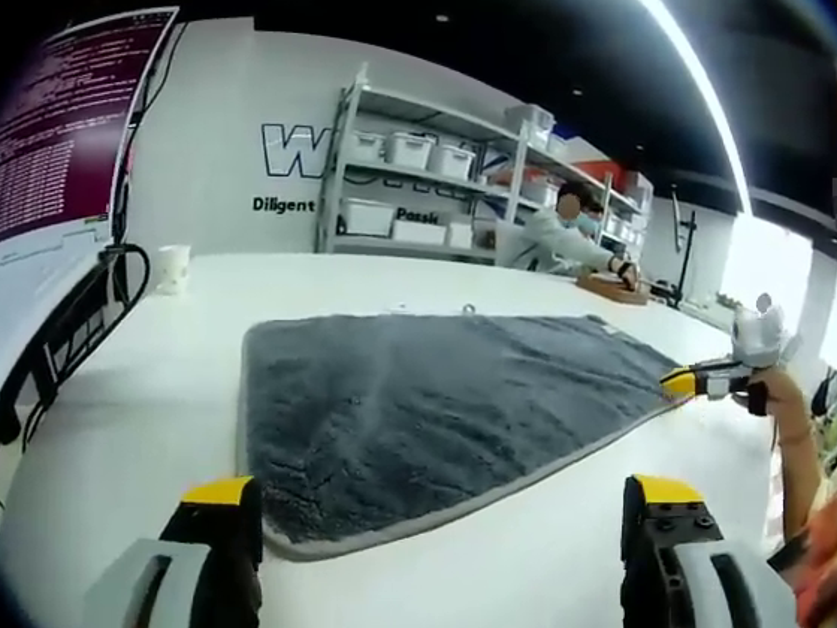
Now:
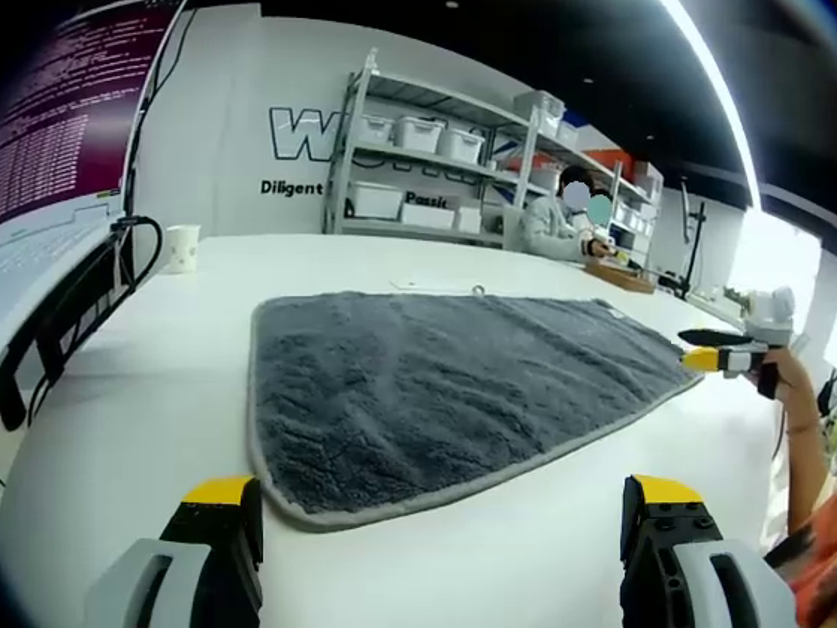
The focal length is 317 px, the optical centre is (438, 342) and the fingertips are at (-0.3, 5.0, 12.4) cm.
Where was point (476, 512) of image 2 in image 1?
[459, 535]
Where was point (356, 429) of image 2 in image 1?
[339, 457]
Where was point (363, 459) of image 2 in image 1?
[346, 488]
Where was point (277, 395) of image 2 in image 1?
[264, 424]
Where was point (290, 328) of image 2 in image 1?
[280, 352]
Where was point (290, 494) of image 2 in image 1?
[276, 524]
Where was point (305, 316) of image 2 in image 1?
[294, 340]
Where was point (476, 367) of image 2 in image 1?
[460, 389]
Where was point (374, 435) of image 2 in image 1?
[356, 463]
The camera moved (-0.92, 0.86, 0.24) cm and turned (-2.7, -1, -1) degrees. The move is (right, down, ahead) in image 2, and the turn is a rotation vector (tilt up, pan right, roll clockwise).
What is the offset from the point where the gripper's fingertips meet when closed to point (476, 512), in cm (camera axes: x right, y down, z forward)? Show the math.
Match in image 1: (459, 535)
Lens distortion: too large to triangulate
Depth ≈ 15.5 cm
Right of the camera ≈ 2.1 cm
Down from the camera ≈ 9.3 cm
Offset = (right, down, depth) − fingertips = (2.1, 9.3, 15.5) − (-0.3, 5.0, 12.4) = (2.4, 4.3, 3.1) cm
If I closed now, would that point be between the fingertips? no
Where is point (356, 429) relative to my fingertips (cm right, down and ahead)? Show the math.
Match in image 1: (339, 457)
Lens distortion: too large to triangulate
Depth ≈ 18.8 cm
Right of the camera ≈ -5.1 cm
Down from the camera ≈ 5.4 cm
Offset = (right, down, depth) − fingertips = (-5.1, 5.4, 18.8) − (-0.3, 5.0, 12.4) = (-4.8, 0.4, 6.4) cm
If I closed now, would that point be between the fingertips? no
